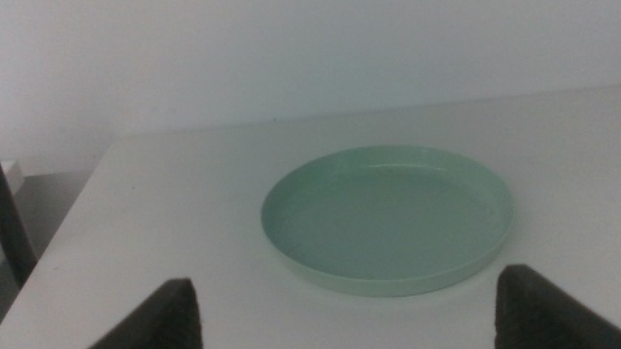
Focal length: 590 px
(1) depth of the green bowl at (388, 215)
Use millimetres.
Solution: 464 mm
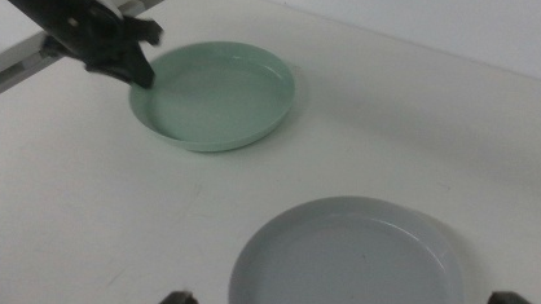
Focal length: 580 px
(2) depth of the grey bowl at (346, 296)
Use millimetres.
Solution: 465 mm
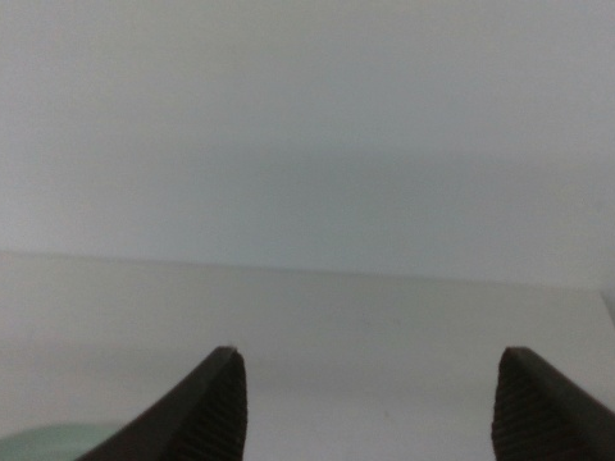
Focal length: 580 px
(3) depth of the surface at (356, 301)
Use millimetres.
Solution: 637 mm
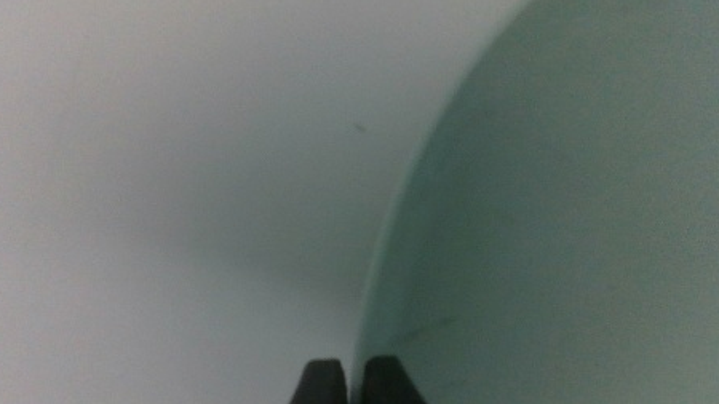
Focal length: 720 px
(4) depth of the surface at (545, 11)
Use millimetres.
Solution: 171 mm
